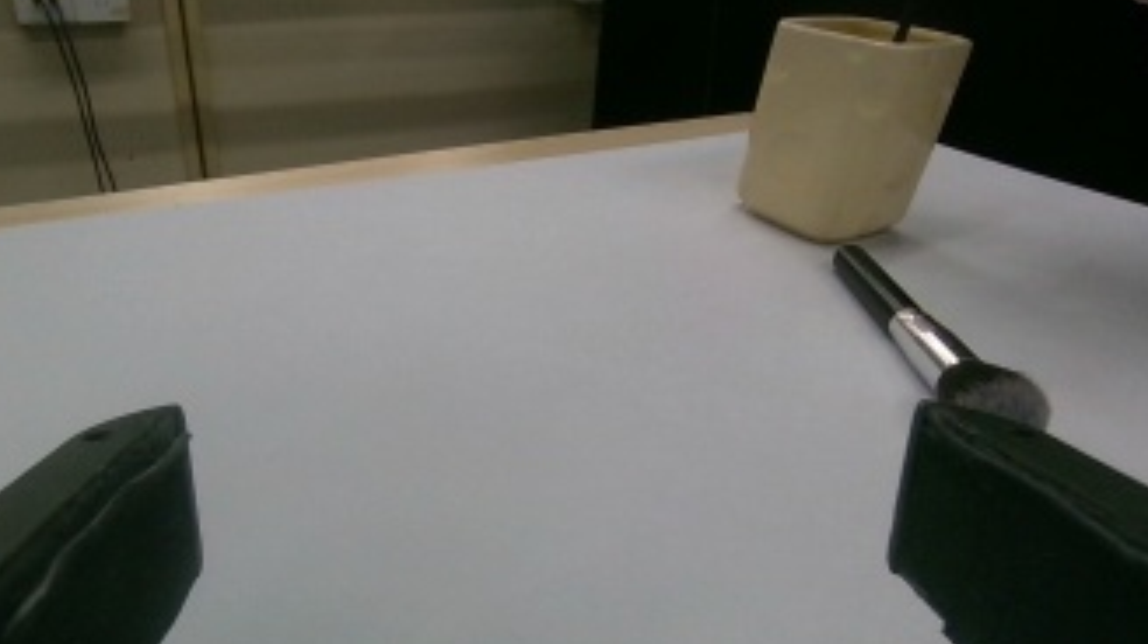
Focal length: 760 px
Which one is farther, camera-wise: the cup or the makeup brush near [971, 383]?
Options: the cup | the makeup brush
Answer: the cup
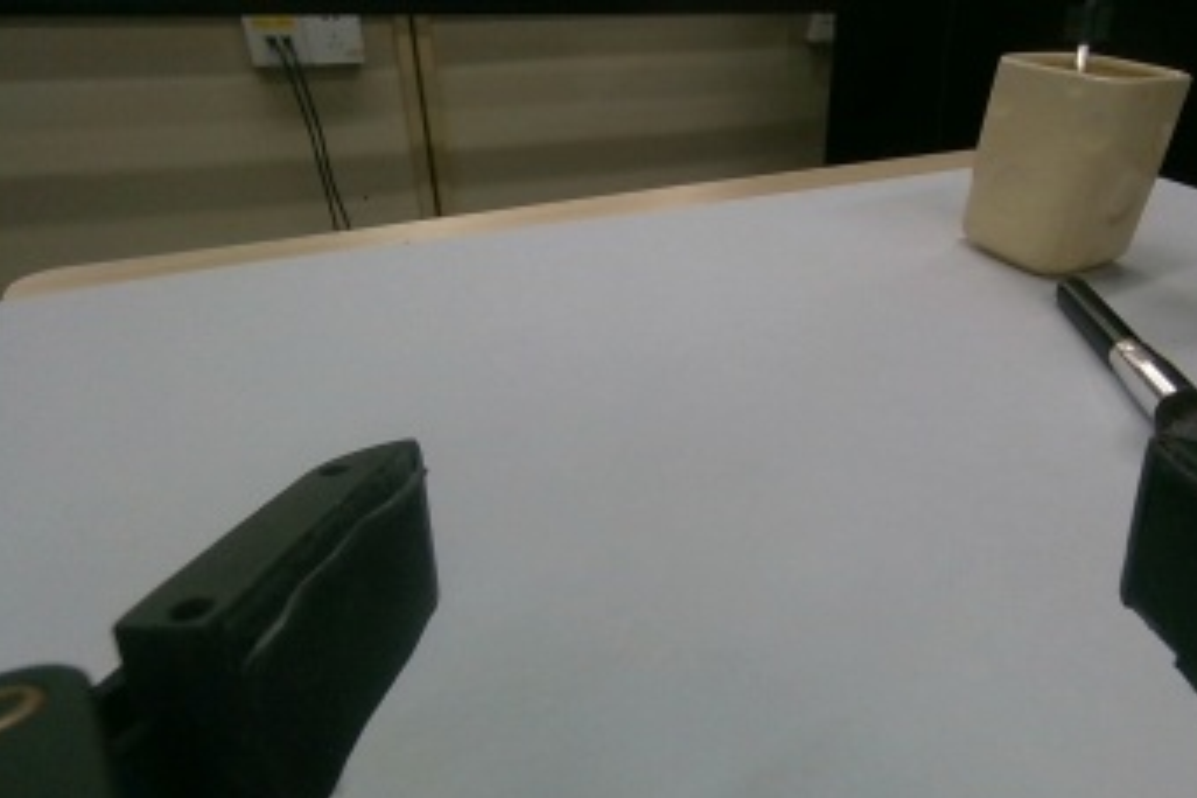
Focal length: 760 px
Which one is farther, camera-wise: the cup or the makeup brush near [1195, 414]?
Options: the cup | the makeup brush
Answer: the cup
